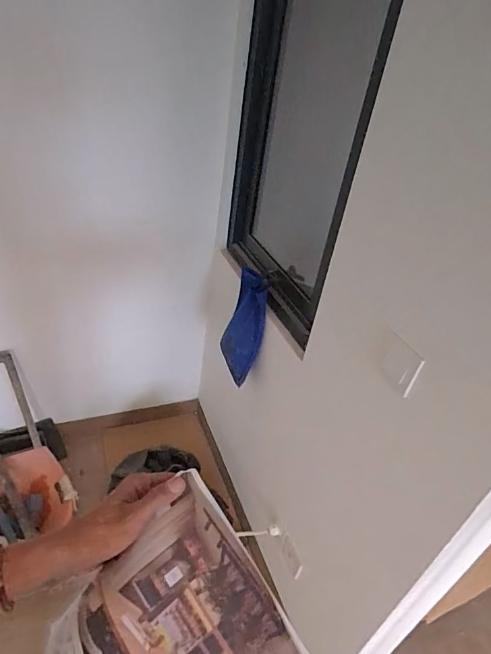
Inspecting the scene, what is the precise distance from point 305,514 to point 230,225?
0.982m

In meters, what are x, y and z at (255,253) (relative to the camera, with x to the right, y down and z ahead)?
(0.037, -0.277, 1.559)

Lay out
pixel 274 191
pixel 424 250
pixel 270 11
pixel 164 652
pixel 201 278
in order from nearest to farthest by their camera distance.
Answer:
pixel 164 652 → pixel 424 250 → pixel 270 11 → pixel 274 191 → pixel 201 278

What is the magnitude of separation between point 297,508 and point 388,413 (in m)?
0.439

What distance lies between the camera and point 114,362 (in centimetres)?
177.7

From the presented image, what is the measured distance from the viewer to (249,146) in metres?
1.313

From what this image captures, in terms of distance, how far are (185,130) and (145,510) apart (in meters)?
0.947

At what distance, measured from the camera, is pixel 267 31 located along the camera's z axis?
41.78 inches

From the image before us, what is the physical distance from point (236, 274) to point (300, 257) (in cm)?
25.9

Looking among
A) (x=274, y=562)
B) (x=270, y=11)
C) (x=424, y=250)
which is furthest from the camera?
(x=274, y=562)

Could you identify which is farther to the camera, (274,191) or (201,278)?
(201,278)

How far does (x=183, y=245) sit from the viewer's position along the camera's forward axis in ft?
4.928

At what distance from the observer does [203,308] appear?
1752 millimetres

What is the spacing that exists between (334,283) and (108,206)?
2.368 feet

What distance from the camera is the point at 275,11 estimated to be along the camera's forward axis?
1.036 metres

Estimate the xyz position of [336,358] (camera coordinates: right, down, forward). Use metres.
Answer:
(0.227, 0.079, 1.030)

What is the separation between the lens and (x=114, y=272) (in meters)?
1.498

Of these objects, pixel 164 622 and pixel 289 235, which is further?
pixel 289 235

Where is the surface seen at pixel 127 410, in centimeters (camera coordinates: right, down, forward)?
(-54.0, 38.6, 188.9)

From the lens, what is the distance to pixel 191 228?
1.436 metres

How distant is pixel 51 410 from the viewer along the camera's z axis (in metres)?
1.728

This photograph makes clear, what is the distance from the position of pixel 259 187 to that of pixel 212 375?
34.91 inches

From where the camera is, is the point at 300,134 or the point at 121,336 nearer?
the point at 300,134
